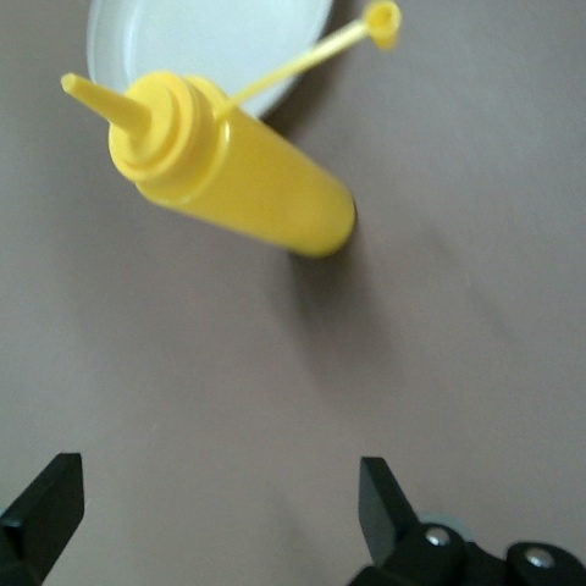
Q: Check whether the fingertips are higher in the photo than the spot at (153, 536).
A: Yes
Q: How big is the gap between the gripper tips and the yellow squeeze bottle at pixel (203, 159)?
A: Approximately 10.5 cm
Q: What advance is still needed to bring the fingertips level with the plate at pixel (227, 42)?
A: Approximately 18.2 cm
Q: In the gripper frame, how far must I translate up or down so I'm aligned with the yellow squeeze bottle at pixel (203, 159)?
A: Up 10.5 cm
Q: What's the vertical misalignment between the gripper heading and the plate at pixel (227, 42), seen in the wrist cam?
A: Up 21.2 cm
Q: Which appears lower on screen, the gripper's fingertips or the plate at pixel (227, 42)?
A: The gripper's fingertips
